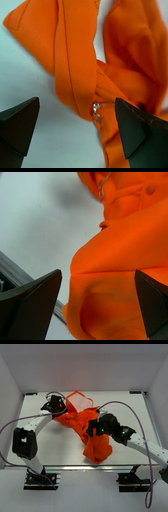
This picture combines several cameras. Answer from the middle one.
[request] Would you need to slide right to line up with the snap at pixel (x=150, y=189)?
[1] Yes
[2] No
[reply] 1
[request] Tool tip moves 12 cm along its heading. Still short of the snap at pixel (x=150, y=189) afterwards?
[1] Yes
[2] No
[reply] 1
